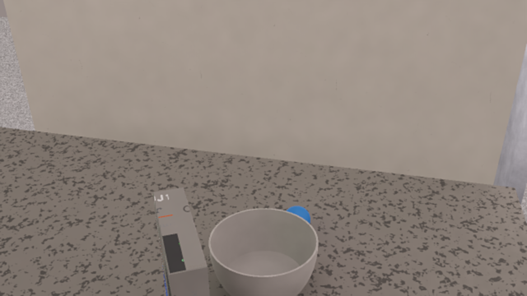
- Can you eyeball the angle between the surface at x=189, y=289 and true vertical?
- 0 deg
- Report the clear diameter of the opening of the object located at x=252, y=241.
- 5.2 in
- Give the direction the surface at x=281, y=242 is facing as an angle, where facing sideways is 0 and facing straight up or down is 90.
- 22 deg
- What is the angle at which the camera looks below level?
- 28 deg
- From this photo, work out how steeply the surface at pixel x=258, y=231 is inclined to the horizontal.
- 75 deg
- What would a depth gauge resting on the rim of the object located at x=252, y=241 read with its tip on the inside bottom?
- 2.4 in
